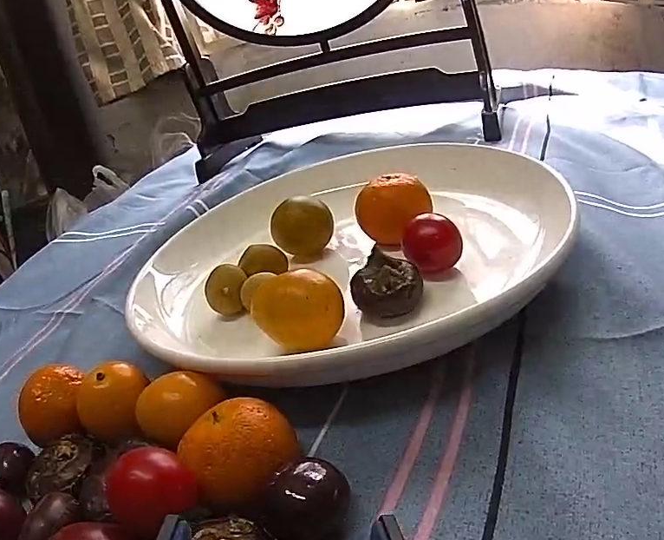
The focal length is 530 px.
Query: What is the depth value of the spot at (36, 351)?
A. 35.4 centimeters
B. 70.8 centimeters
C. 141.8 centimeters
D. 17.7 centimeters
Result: A
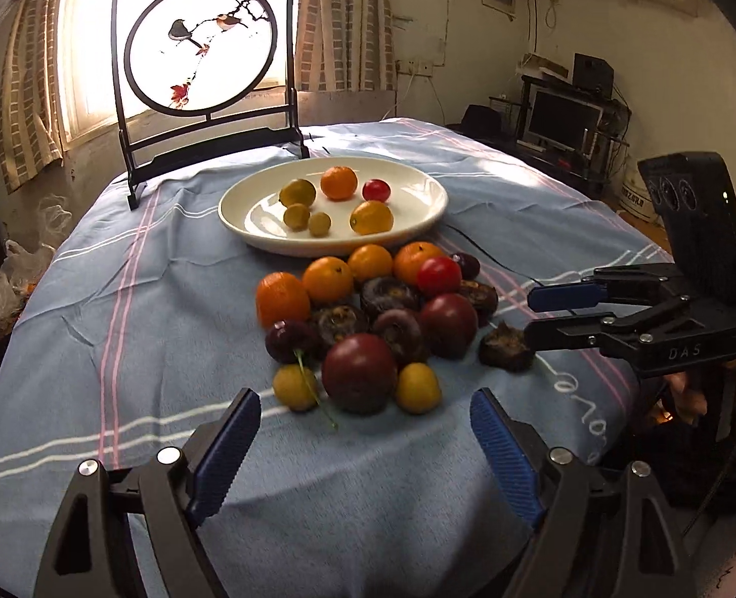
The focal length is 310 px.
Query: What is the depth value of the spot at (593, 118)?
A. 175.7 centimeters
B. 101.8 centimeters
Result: B
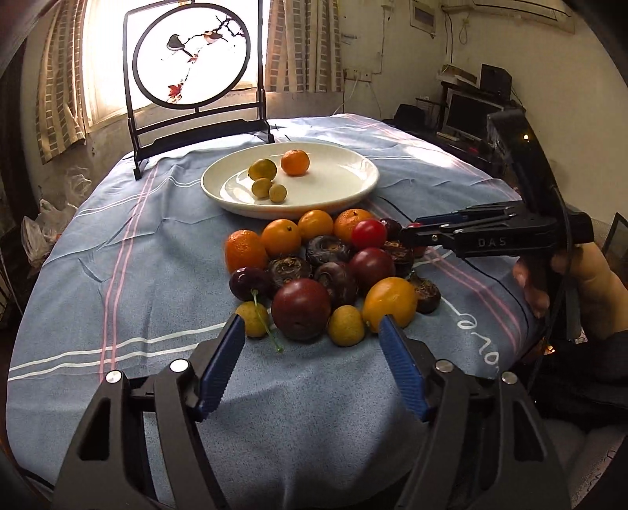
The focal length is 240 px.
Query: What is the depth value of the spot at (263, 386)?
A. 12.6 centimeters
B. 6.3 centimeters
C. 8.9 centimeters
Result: A
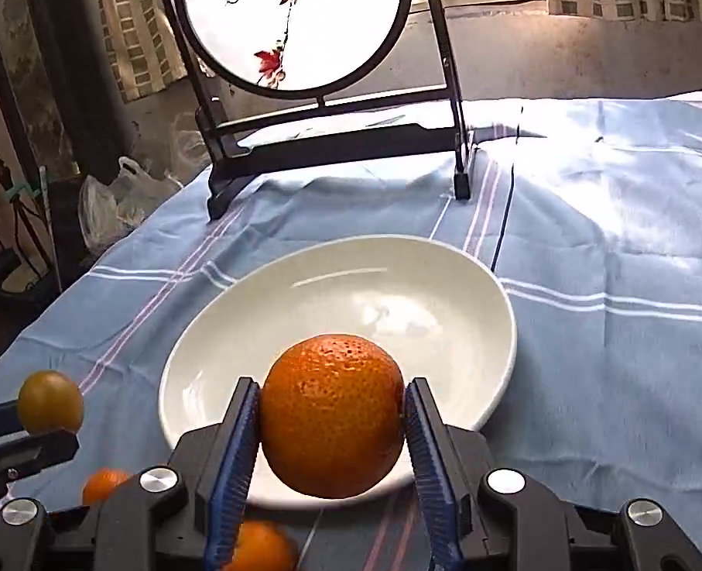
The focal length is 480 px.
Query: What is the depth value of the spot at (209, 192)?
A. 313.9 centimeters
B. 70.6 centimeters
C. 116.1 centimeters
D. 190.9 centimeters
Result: B
